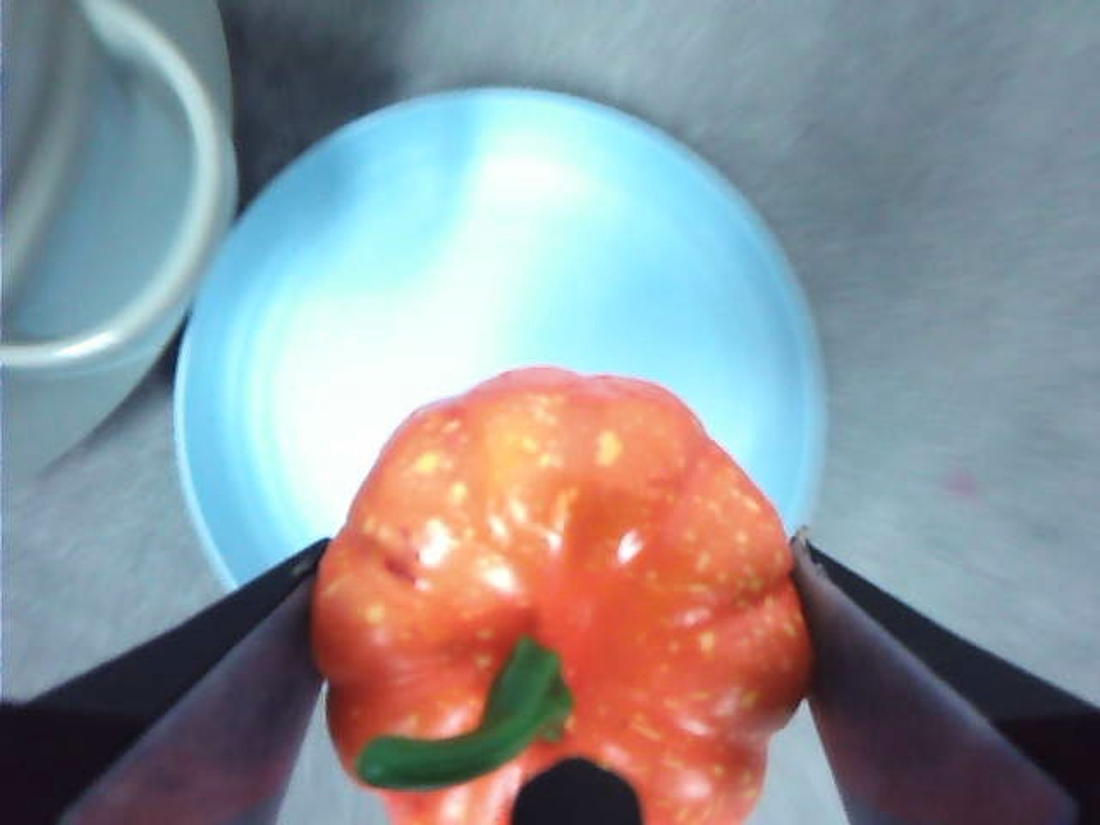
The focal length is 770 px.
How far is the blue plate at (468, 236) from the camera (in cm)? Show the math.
Actual size ≈ 19.4 cm
Edge pixels: (183, 355), (799, 292)
Size in pixels = √((799 - 183)² + (355 - 292)²) = 619 px
Distance = focal length · actual size / size in pixels = 770 · 19.4 / 619 = 24.1 cm
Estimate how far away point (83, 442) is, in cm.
25.9
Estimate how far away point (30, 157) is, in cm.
13.8
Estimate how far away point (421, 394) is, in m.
0.27
